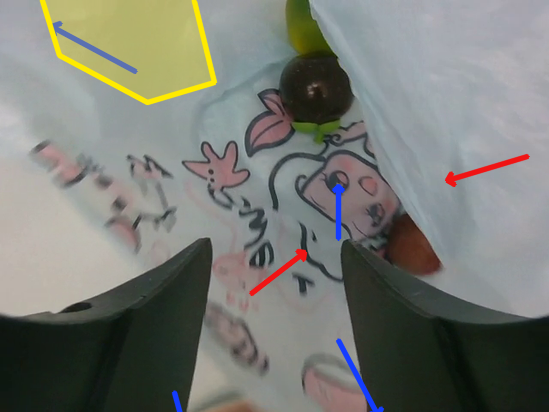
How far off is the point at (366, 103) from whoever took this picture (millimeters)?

343 millimeters

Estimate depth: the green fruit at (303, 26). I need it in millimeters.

317 millimeters

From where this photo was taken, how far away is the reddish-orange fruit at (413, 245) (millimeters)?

314 millimeters

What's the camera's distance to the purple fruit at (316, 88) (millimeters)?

306 millimeters

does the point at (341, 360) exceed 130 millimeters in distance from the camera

Yes

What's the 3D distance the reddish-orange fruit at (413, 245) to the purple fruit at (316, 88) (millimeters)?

169 millimeters

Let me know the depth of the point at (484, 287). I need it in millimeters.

350 millimeters

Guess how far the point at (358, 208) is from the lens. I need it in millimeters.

333 millimeters

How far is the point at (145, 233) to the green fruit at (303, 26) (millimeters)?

238 millimeters

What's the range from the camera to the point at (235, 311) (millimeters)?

302 millimeters

